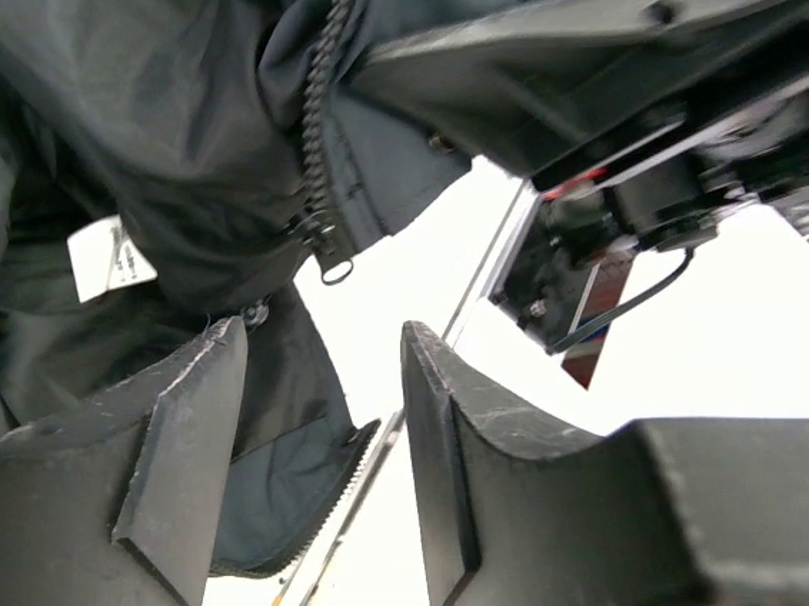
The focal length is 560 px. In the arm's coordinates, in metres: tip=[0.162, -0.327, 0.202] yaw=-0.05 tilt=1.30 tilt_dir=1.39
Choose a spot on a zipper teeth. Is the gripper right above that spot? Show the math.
Zipper teeth: at (323, 77)
Where the gripper would land: (185, 413)
Offset right in the image ≈ -0.011 m (as if seen from straight overhead; perspective puts the point's pixel right of the landing spot)
Offset up in the image ≈ 0.061 m
Image right, in the arm's axes = (cos(yaw), sin(yaw)) = (cos(-0.05), sin(-0.05)) = (0.999, -0.050)
Image up, in the arm's axes = (-sin(yaw), cos(yaw)) = (0.050, 0.999)
Move = offset right · image right + offset up · image up = -0.011 · (0.999, -0.050) + 0.061 · (0.050, 0.999) = (-0.008, 0.061) m
Target = tip + move = (0.162, -0.327) + (-0.008, 0.061) = (0.154, -0.266) m
Length of the move = √((-0.008)² + 0.061²) = 0.062 m
Lined up (within 0.02 m)? 0.062 ≥ 0.02, so no
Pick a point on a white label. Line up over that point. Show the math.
White label: at (109, 255)
Where the gripper would land: (185, 413)
Offset right in the image ≈ -0.052 m
Offset up in the image ≈ 0.068 m
Image right, in the arm's axes = (cos(yaw), sin(yaw)) = (cos(-0.05), sin(-0.05)) = (0.999, -0.050)
Image up, in the arm's axes = (-sin(yaw), cos(yaw)) = (0.050, 0.999)
Move = offset right · image right + offset up · image up = -0.052 · (0.999, -0.050) + 0.068 · (0.050, 0.999) = (-0.049, 0.071) m
Target = tip + move = (0.162, -0.327) + (-0.049, 0.071) = (0.113, -0.256) m
Length of the move = √((-0.049)² + 0.071²) = 0.086 m
Lined up before the move (within 0.02 m)? 0.086 ≥ 0.02, so no
